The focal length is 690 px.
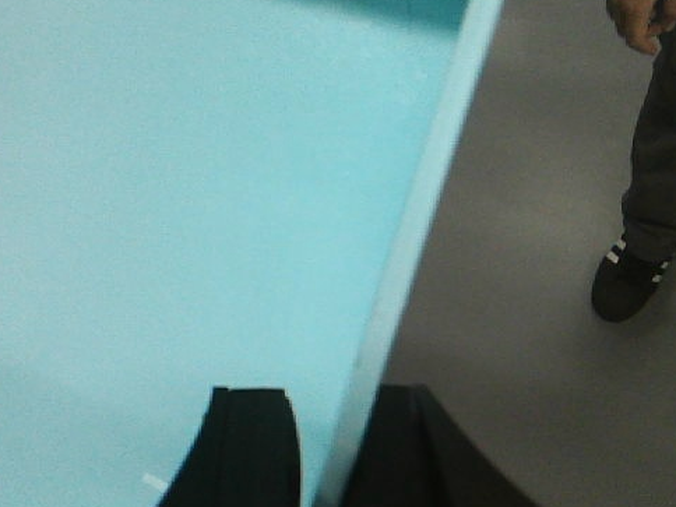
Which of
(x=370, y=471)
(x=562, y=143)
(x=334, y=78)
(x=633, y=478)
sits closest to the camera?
(x=370, y=471)

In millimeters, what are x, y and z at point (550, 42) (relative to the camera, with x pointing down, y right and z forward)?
(-535, 538, 1774)

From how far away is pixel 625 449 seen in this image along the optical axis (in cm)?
122.1

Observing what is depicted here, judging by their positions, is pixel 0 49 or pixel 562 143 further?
pixel 562 143

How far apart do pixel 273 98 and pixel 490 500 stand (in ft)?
0.480

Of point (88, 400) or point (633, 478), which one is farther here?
point (633, 478)

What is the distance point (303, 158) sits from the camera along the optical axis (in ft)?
0.661

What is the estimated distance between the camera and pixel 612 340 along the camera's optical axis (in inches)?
52.35

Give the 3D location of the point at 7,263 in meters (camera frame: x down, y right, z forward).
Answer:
(0.003, -0.105, 0.219)

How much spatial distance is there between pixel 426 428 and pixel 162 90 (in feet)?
0.480

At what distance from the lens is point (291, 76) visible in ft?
0.665

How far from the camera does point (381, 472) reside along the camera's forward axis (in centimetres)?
9.7

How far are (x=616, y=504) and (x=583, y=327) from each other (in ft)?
1.074

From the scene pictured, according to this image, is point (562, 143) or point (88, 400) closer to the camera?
point (88, 400)

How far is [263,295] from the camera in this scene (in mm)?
201

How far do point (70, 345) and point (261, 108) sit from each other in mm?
94

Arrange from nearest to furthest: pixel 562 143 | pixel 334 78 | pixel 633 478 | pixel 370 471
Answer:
pixel 370 471
pixel 334 78
pixel 633 478
pixel 562 143

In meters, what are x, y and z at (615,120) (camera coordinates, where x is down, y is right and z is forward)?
(-0.303, 0.631, 1.606)

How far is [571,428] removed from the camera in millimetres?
1253

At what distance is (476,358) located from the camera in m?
1.352

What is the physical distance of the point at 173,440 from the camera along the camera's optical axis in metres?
0.203

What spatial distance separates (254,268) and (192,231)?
0.075 feet

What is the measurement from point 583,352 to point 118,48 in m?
1.257
